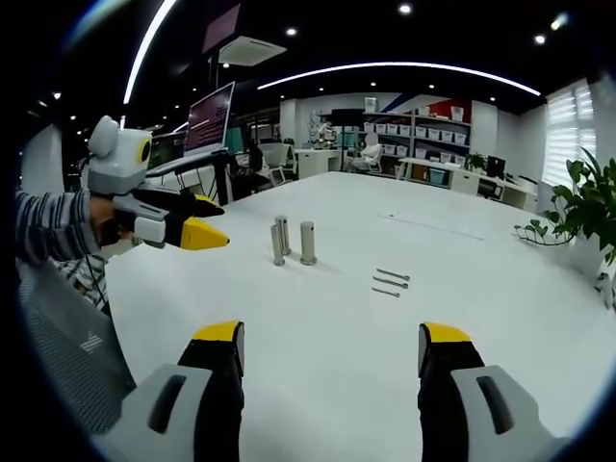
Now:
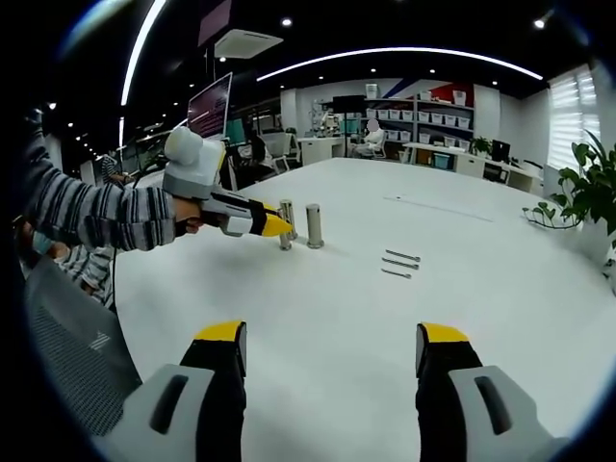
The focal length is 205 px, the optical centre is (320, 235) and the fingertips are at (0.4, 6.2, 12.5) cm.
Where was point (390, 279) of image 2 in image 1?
[380, 298]
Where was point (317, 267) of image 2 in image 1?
[309, 283]
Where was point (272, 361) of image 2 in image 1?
[267, 373]
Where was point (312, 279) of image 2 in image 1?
[304, 295]
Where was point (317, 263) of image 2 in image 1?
[309, 279]
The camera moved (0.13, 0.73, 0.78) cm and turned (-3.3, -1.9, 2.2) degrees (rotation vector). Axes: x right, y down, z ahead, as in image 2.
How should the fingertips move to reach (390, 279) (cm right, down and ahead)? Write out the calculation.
In image 1: (380, 298)
Lens distortion: small
With the camera's turn undone = (380, 298) rotated by (3.3, 1.9, -2.2) degrees = (389, 283)
Shift in y = 283 - 279 = 4 px, too small to triangulate
Depth by eye ≈ 23.5 cm
Right of the camera ≈ 8.5 cm
Down from the camera ≈ 5.4 cm
From the fingertips = (right, down, depth) - fingertips = (8.5, 5.4, 23.5) - (0.4, 6.2, 12.5) = (8.1, -0.8, 11.0) cm
Between the fingers? no
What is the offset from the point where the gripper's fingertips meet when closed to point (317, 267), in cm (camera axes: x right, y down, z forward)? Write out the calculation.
In image 1: (309, 283)
Lens distortion: small
With the camera's turn undone = (309, 283) rotated by (3.3, 1.9, -2.2) degrees = (317, 271)
Shift in y = 271 - 267 = 4 px, too small to triangulate
Depth by eye ≈ 26.5 cm
Right of the camera = (x - centre x) * depth / focal length = (317 - 320) * 26.5 / 205 = -0.4 cm
Down from the camera = (y - centre y) * depth / focal length = (267 - 235) * 26.5 / 205 = 4.1 cm
From the fingertips = (right, down, depth) - fingertips = (-0.4, 4.1, 26.5) - (0.4, 6.2, 12.5) = (-0.8, -2.1, 14.0) cm
Between the fingers? no
